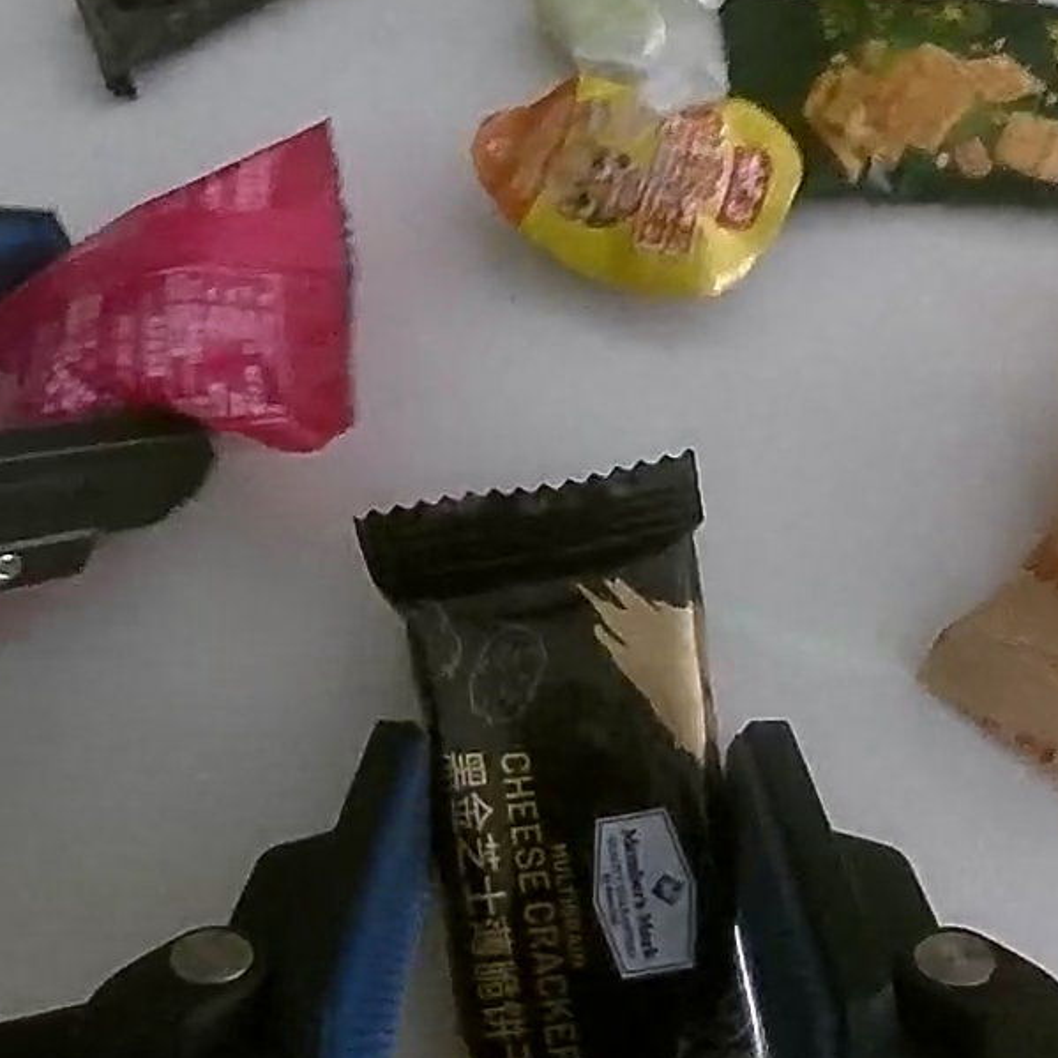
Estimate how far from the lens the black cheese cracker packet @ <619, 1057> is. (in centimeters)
approx. 9.6 cm
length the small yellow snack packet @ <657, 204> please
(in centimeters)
approx. 4.6 cm
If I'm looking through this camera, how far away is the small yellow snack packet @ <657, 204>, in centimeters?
approx. 15.0 cm
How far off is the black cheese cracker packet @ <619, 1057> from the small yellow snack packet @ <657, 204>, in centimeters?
approx. 10.9 cm
